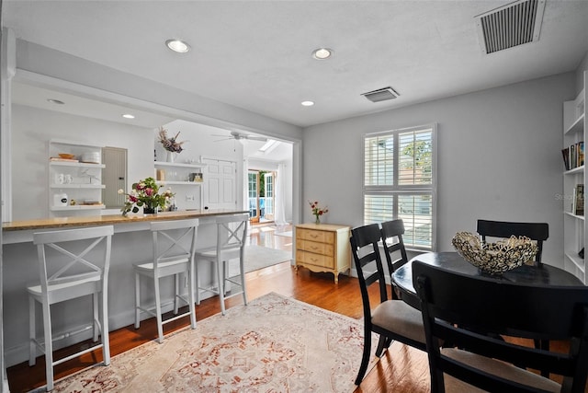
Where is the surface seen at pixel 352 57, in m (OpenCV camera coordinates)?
(0.51, -1.20, 2.40)

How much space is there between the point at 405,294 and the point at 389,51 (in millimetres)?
1917

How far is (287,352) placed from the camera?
226 centimetres

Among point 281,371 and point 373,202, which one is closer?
point 281,371

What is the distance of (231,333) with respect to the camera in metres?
2.57

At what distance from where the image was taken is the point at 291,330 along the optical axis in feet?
8.59

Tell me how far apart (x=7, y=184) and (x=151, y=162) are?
10.8 feet

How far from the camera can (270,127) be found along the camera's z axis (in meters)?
4.27

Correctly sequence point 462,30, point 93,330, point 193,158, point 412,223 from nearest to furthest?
point 462,30, point 93,330, point 412,223, point 193,158

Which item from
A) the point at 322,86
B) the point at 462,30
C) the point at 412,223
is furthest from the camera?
the point at 412,223

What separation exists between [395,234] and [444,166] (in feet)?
5.40

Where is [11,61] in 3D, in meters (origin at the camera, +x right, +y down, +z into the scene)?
(-2.05, -0.98, 2.00)

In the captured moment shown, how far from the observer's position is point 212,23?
6.33 ft

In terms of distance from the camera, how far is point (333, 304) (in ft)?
10.7

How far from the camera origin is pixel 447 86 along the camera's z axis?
308 centimetres

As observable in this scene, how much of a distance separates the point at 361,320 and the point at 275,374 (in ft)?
3.76

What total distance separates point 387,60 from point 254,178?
333 inches

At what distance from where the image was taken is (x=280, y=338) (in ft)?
8.16

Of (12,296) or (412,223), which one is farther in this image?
(412,223)

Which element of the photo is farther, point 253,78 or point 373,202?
point 373,202

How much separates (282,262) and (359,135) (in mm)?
2630

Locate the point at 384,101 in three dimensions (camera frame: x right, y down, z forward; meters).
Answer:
(1.17, -1.22, 3.57)

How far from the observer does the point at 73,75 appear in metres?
2.36
